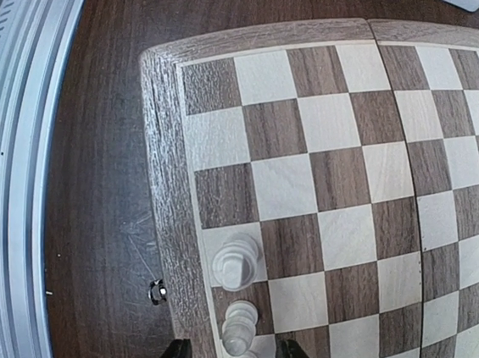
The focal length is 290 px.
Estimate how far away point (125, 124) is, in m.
0.177
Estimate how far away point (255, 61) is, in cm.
14.6
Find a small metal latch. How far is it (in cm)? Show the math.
Location: (159, 298)
Opposite edges: (153, 280), (160, 303)
Apparent span = √((160 - 153)² + (303 - 280)²) = 24 px
True span ≈ 1.4 cm
Distance from the camera = focal length · true span / apparent span = 290 · 1.4 / 24 = 16.9 cm
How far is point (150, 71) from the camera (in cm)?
15.2
